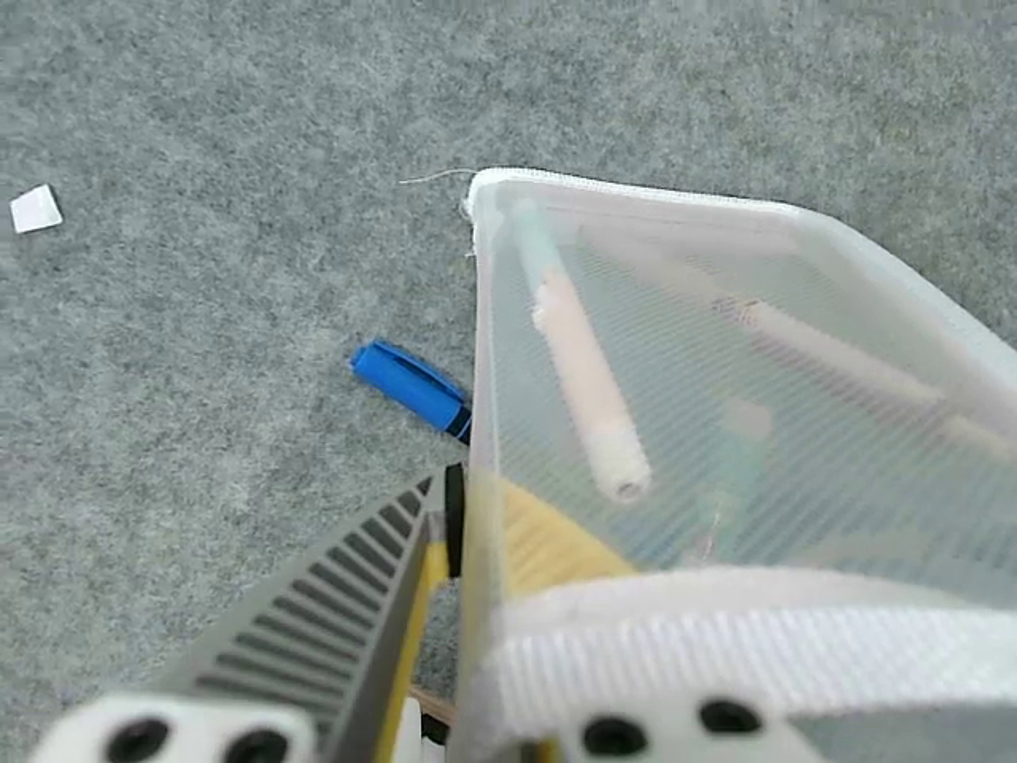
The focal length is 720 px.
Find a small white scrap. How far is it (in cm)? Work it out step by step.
Position in the image: (35, 209)
Edge pixels: (28, 191), (40, 229)
Span in pixels = √((40 − 28)² + (229 − 191)²) = 40 px
Real span ≈ 1.3 cm
Distance = focal length × real span ÷ span in pixels = 720 × 1.3 ÷ 40 = 23.4 cm
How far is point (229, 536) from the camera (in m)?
0.24
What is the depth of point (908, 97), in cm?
22.5
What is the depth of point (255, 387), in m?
0.23
